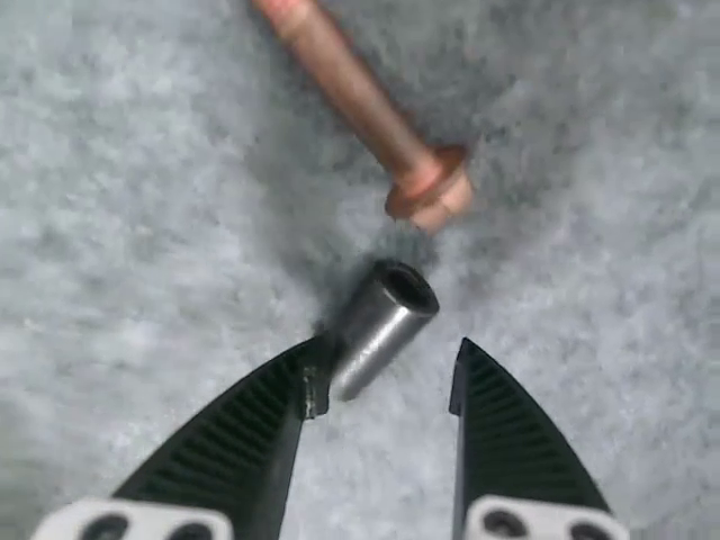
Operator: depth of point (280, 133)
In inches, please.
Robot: 4.2
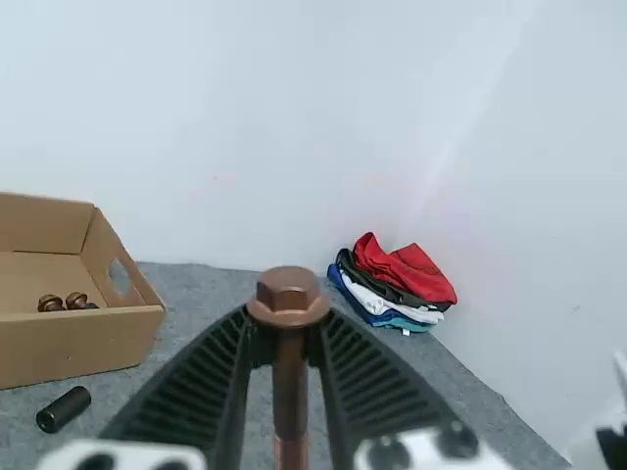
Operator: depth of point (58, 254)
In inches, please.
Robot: 19.4
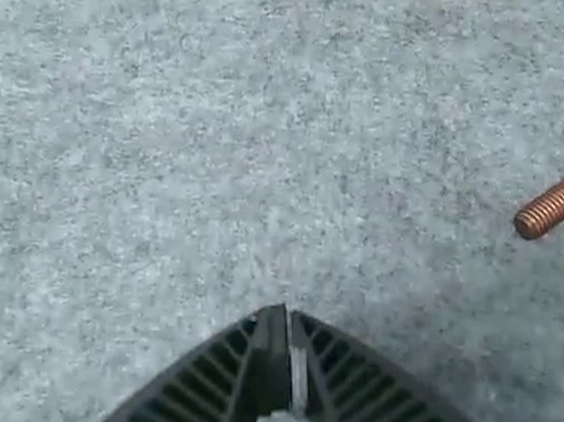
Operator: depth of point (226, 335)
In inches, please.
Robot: 4.7
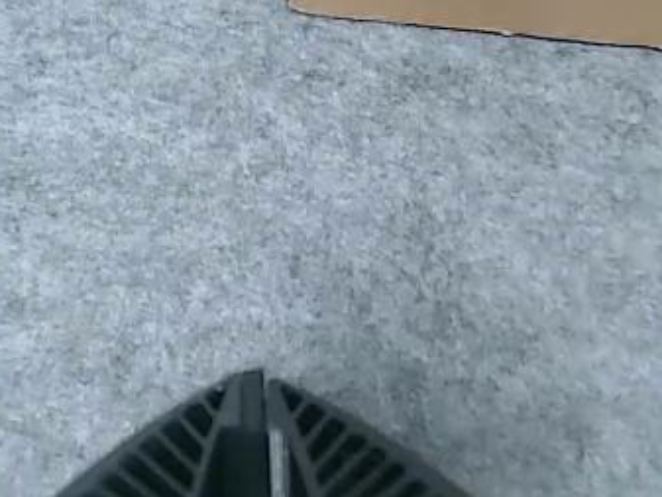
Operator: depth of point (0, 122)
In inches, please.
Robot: 8.4
